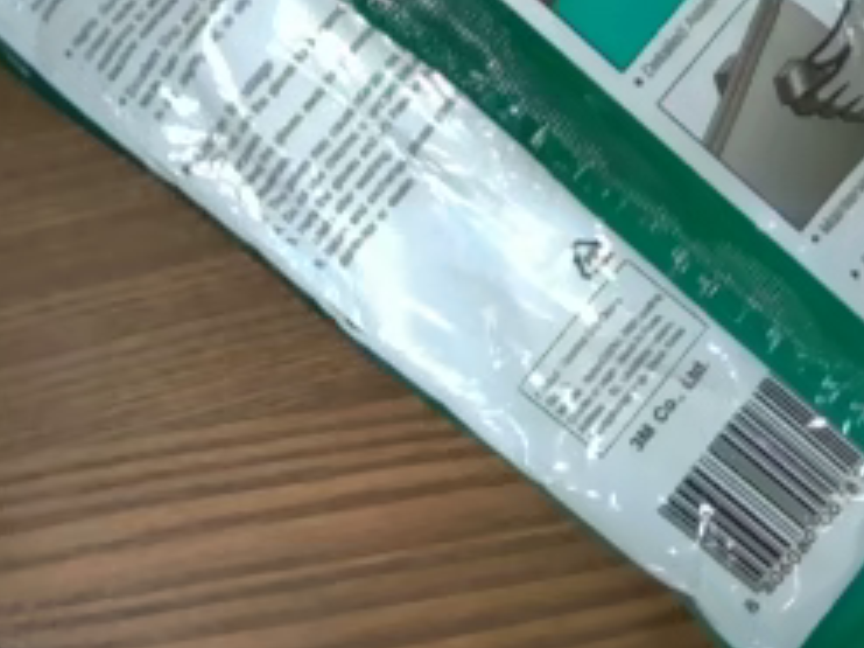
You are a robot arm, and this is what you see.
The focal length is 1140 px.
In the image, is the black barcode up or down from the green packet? down
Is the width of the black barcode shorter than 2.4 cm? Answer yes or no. no
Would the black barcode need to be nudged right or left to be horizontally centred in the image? left
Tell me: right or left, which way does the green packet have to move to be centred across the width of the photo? left
